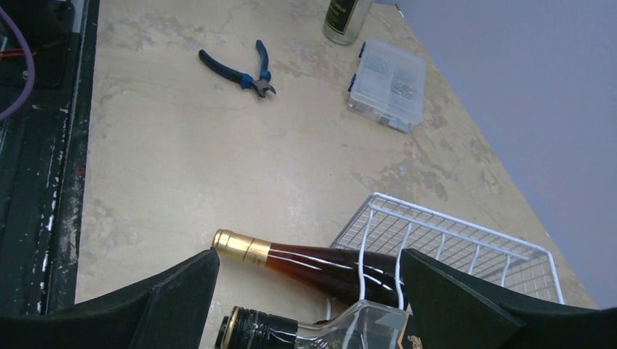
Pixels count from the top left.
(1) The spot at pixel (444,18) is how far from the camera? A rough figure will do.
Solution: 748mm
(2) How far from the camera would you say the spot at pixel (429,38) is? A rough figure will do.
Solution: 794mm
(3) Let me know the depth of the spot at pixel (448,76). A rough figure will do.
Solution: 746mm
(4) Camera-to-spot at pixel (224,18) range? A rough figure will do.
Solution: 638mm
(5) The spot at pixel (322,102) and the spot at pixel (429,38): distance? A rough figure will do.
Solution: 411mm
